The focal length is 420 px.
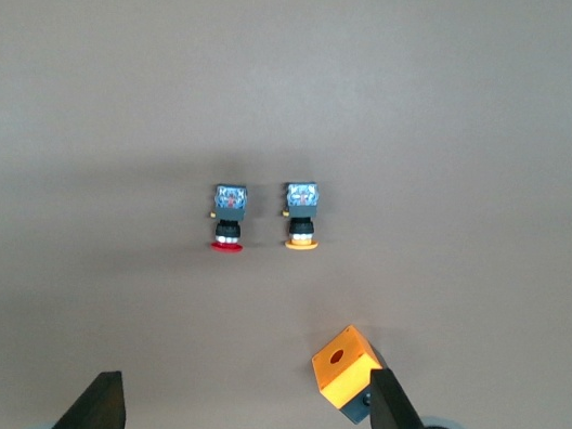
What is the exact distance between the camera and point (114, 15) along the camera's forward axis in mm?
452

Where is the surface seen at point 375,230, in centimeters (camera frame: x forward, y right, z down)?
(52.3, 11.0, 2.0)

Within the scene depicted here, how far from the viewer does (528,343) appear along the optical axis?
0.57 m

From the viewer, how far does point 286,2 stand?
0.46 m

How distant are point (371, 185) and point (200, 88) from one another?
22.9 centimetres

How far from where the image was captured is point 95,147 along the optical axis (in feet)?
1.57

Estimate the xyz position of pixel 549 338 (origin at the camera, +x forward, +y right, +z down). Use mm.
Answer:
(572, 359, 169)

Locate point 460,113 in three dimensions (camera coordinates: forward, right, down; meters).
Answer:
(0.502, 0.206, -0.120)

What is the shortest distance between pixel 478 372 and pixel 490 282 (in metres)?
0.13

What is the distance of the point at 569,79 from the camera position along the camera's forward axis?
503 millimetres

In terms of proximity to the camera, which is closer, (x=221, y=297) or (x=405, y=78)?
(x=405, y=78)

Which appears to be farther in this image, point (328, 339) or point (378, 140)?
point (328, 339)

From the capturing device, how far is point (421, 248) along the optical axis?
0.53m

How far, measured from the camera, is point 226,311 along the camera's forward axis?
530 millimetres

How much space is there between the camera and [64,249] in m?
0.50

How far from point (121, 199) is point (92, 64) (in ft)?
0.51

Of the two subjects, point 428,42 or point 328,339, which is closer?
point 428,42

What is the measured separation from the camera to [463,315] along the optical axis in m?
0.56

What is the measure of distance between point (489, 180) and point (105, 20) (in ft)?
1.58

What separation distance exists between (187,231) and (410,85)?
313 millimetres

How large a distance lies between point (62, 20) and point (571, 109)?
594 millimetres
